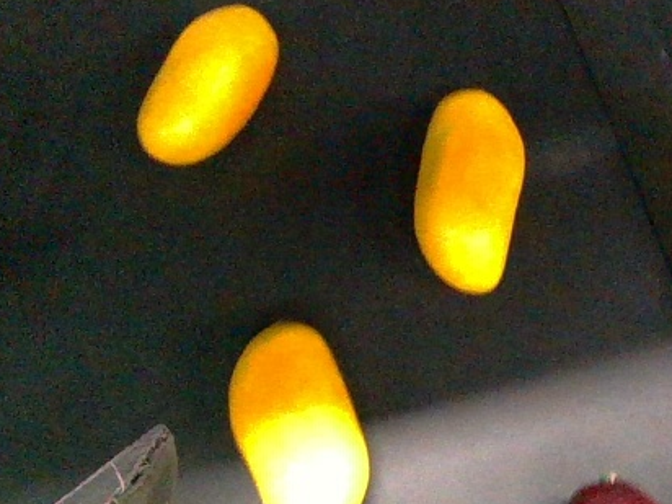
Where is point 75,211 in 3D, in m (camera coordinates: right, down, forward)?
(-0.170, -0.026, 0.445)

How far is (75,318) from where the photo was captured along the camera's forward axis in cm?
41.2

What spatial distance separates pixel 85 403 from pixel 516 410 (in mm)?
249

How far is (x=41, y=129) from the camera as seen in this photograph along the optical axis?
0.47 m

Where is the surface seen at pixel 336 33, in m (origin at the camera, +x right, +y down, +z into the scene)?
(0.002, -0.157, 0.485)

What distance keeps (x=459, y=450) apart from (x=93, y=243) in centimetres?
26.5

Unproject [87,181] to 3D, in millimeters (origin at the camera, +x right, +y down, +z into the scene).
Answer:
(-165, -46, 453)

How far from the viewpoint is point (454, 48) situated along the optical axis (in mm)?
471

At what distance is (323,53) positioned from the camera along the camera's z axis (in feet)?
1.57

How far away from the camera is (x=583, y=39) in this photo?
1.498 ft

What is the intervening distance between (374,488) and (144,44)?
1.145 ft

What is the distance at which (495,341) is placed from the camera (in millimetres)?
376

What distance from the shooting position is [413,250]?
1.336 ft

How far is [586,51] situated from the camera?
0.45 metres

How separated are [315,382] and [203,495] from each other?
91mm

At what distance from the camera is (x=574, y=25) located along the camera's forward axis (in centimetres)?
46.4

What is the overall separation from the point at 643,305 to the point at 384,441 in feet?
0.59

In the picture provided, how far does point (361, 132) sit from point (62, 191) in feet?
0.67
